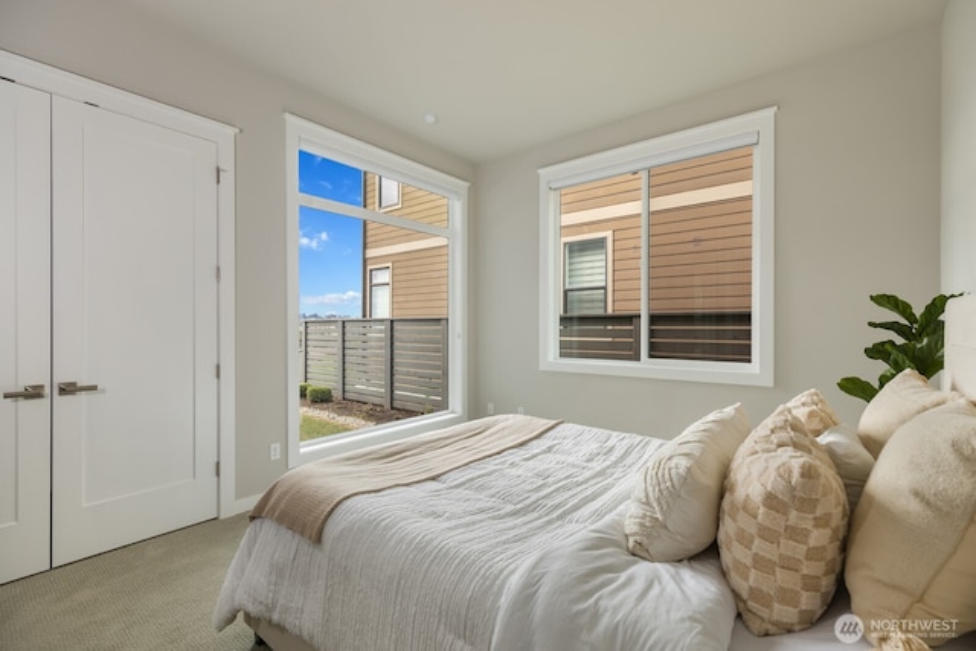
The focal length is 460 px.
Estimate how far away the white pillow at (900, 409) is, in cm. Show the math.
Edges: (871, 455), (958, 392)
Actual size ≈ 31.6 cm
Size in pixels = √((958 - 871)² + (455 - 392)²) = 107 px
Distance = focal length · actual size / size in pixels = 460 · 31.6 / 107 = 135.9 cm
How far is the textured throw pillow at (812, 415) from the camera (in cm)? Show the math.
Edges: (799, 393), (826, 431)
Actual size ≈ 16.7 cm
Size in pixels = √((826 - 799)² + (431 - 393)²) = 47 px
Distance = focal length · actual size / size in pixels = 460 · 16.7 / 47 = 163.4 cm
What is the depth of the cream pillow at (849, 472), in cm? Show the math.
Edges: (821, 434), (856, 507)
Actual size ≈ 19.8 cm
Size in pixels = √((856 - 821)² + (507 - 434)²) = 81 px
Distance = focal length · actual size / size in pixels = 460 · 19.8 / 81 = 112.4 cm
